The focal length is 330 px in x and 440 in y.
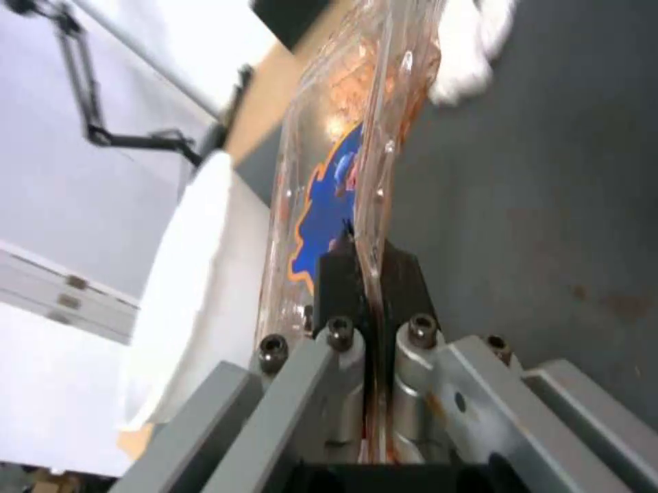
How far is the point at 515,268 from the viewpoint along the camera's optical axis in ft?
0.613

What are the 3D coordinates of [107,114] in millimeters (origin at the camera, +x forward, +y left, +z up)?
(894, 607, 264)

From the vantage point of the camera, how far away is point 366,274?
0.111 meters

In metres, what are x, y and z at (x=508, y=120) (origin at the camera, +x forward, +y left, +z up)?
(0.218, -0.116, 0.061)

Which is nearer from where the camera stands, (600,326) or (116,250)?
(600,326)

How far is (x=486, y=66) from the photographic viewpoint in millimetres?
232

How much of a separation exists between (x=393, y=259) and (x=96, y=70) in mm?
1021

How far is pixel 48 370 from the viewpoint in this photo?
0.892 m

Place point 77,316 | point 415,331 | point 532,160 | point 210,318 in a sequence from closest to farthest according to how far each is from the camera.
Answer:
point 415,331
point 532,160
point 210,318
point 77,316

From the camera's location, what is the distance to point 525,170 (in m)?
0.199

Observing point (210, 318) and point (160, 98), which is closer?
point (210, 318)

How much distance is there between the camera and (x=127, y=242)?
103.5 cm

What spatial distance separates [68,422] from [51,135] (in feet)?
2.093

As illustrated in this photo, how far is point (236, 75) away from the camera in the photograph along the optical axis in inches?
33.86

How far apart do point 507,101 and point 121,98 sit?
38.46 inches

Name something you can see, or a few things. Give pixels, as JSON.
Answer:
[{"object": "tray", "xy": [343, 165]}]

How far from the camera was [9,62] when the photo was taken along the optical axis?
2.721 ft

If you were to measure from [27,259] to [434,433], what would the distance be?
3.604 ft
